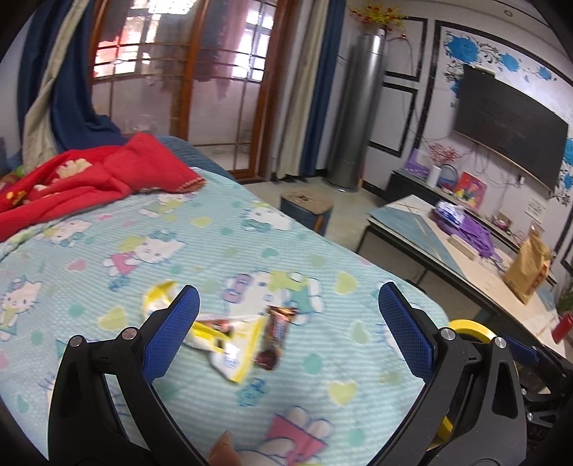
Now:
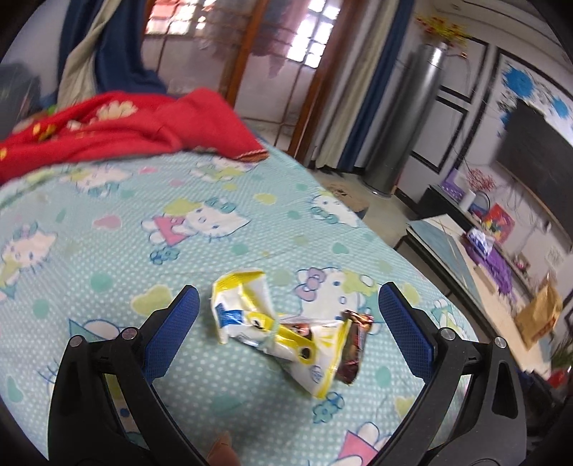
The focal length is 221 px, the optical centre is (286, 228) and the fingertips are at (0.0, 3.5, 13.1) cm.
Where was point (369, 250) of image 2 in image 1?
[301, 248]
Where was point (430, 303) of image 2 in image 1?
[371, 286]
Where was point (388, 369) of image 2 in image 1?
[319, 356]
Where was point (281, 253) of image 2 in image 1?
[212, 267]
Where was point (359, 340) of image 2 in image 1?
[275, 330]
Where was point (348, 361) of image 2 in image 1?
[265, 349]
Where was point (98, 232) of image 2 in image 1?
[71, 274]
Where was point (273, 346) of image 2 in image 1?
[193, 339]
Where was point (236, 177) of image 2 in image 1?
[177, 209]
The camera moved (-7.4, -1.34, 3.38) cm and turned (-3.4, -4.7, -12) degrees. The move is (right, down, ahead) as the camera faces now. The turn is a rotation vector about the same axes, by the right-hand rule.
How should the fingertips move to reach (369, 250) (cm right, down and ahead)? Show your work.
Match in image 1: (301, 248)
Lens distortion: too large to triangulate
Estimated depth ≈ 30.0 cm
Right of the camera ≈ 11.9 cm
Down from the camera ≈ 3.1 cm
From the fingertips = (right, down, depth) − fingertips = (11.9, 3.1, 30.0) − (0.0, 3.5, 13.1) = (11.9, -0.4, 16.9) cm
If I closed now, would that point be between the fingertips? no
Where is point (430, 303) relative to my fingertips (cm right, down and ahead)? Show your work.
Match in image 1: (371, 286)
Lens distortion: too large to triangulate
Estimated depth ≈ 23.9 cm
Right of the camera ≈ 19.4 cm
Down from the camera ≈ 10.1 cm
From the fingertips = (right, down, depth) − fingertips = (19.4, 10.1, 23.9) − (0.0, 3.5, 13.1) = (19.4, 6.6, 10.8) cm
If I closed now, would that point be between the fingertips? no
